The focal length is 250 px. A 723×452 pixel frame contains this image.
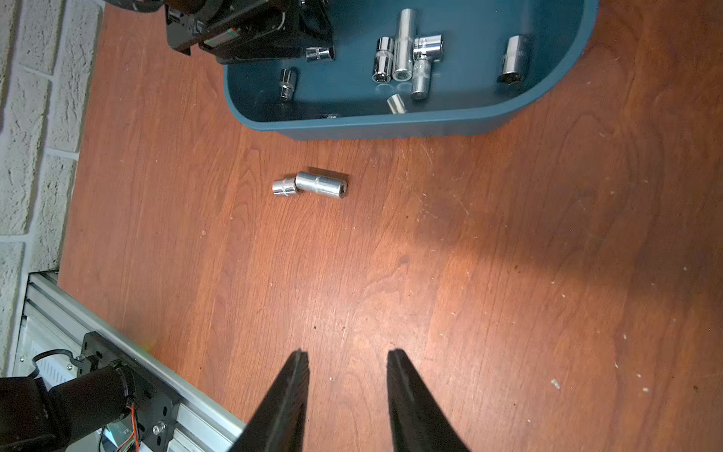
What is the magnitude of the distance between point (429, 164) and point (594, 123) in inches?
4.32

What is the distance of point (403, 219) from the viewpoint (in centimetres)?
21.8

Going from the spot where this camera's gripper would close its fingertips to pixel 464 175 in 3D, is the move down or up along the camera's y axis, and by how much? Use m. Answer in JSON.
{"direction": "up", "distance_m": 0.086}

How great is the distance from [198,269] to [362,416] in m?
0.236

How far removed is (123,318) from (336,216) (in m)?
0.353

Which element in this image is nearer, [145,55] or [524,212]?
[524,212]

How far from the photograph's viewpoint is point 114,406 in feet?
1.005

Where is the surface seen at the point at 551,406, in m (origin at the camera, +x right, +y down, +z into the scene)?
(0.139, 0.119, 0.176)

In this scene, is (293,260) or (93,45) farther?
(93,45)

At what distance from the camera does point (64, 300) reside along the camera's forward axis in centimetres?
42.1

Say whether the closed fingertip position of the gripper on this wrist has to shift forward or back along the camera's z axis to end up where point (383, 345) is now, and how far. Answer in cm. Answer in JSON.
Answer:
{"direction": "forward", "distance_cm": 12.5}

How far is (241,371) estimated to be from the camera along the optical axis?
276 mm

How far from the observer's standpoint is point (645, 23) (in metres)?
0.165

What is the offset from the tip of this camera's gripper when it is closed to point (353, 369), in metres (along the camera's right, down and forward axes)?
(0.000, 0.072, 0.133)

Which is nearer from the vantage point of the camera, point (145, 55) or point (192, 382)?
point (192, 382)

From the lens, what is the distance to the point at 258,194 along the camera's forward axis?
277 mm

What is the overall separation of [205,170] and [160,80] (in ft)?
0.520

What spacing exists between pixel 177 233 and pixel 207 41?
0.233 m

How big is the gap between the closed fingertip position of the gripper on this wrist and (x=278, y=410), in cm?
3.6

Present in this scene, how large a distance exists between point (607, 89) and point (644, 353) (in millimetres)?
162

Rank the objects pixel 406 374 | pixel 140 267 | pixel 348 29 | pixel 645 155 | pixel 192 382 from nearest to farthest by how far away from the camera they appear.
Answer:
1. pixel 406 374
2. pixel 645 155
3. pixel 348 29
4. pixel 192 382
5. pixel 140 267

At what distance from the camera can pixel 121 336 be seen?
0.362 m

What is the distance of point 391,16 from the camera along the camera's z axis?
225 millimetres

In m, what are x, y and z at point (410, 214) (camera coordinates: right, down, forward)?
(0.049, -0.007, 0.216)

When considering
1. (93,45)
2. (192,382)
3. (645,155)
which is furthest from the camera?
(93,45)

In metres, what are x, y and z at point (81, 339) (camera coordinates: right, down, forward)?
(-0.424, 0.169, 0.395)

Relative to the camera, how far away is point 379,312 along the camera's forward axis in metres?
0.222
